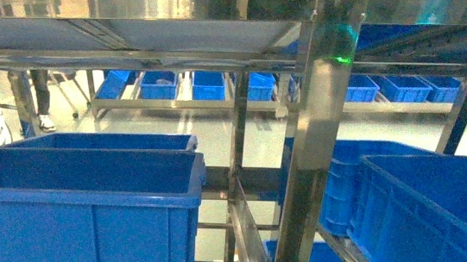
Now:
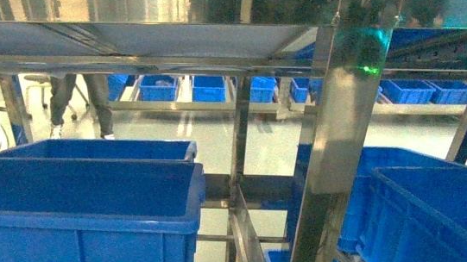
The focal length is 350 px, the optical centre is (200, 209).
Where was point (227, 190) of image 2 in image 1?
[226, 182]
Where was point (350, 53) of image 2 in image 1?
[327, 46]
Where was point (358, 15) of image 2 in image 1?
[332, 12]
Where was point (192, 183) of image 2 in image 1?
[193, 169]
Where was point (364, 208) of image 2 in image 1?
[354, 194]
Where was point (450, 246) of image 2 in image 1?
[425, 221]
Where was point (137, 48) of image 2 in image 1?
[145, 43]
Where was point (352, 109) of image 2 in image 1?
[329, 92]
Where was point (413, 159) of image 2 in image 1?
[404, 152]
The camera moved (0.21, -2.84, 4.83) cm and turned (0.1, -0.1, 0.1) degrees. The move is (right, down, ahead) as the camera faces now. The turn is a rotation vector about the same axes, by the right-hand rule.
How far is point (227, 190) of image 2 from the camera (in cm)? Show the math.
In image 1: (226, 182)
Lens distortion: small
Corrected for the turn = (226, 182) rotated by (-0.1, 0.1, -0.1) degrees = (227, 183)
Parallax in y = 183 − 190 = -7 px, too small to triangulate
Estimated depth ≈ 109.9 cm
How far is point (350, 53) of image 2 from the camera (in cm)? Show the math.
In image 1: (327, 46)
Lens distortion: small
Corrected for the turn = (327, 46) rotated by (-0.1, 0.1, -0.1) degrees = (327, 46)
Parallax in x = 327 − 350 = -23 px
Pixels from centre = 327 − 200 = 127 px
Depth = (focal length × move right − pixels from centre × move ahead) / parallax = (350 × 0.21 − 127 × 4.83) / (-23) = (73.5 − 613.41) / (-23) = -539.91 / (-23) = 23.5 cm
